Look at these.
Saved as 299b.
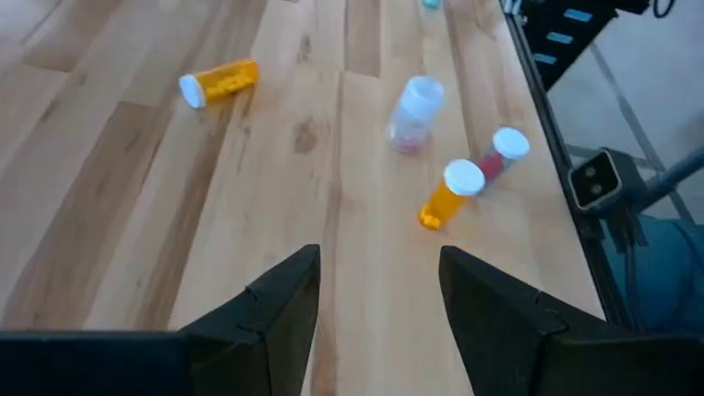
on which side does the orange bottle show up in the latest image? left
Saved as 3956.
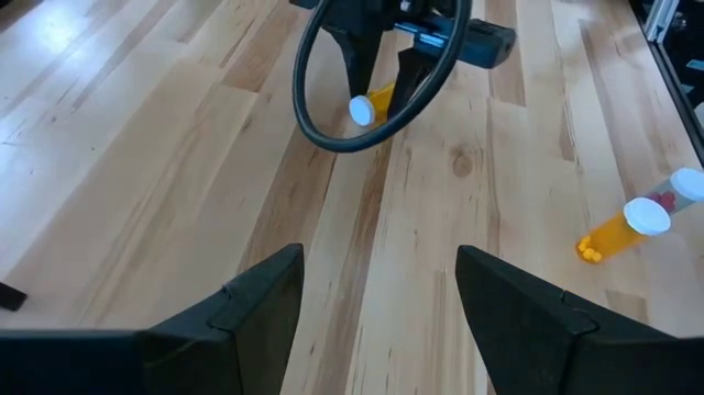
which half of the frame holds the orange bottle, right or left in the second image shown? right
